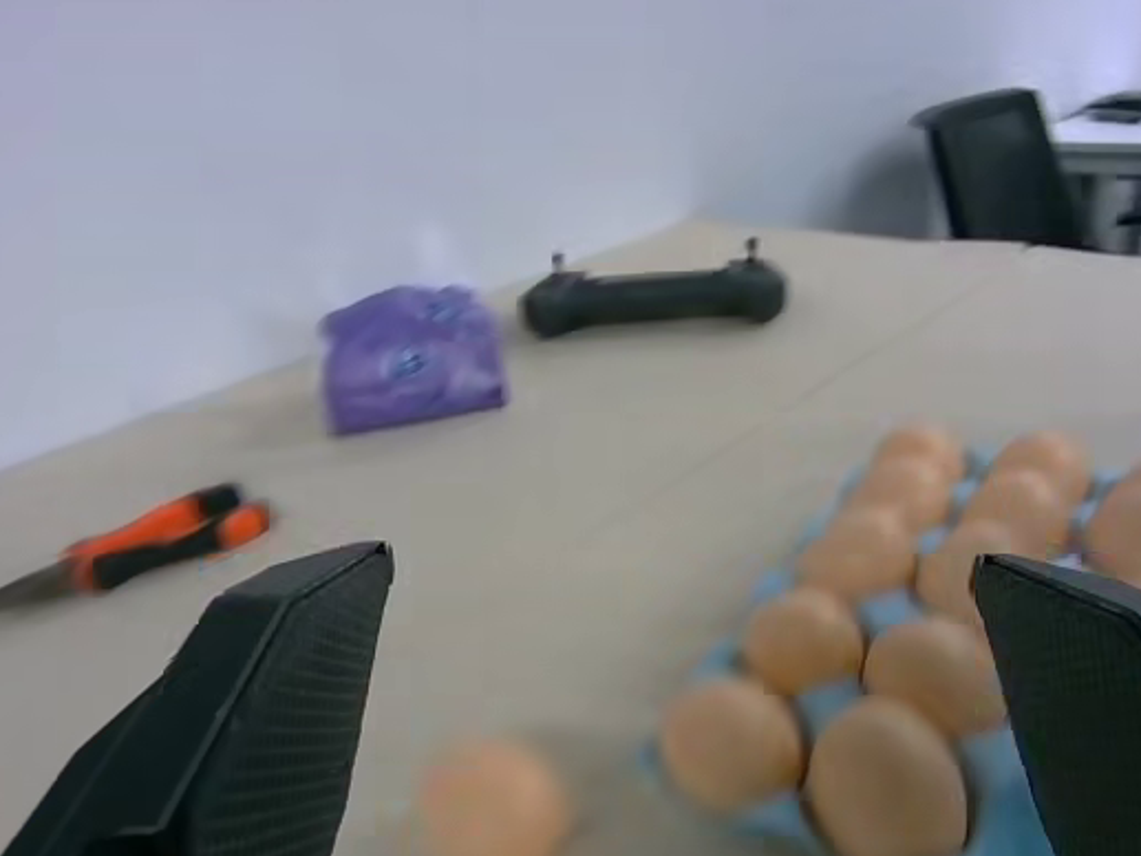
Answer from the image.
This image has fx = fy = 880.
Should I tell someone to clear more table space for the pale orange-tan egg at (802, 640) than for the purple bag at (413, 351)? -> no
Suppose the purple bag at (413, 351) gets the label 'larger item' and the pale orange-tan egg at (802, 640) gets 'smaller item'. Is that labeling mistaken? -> no
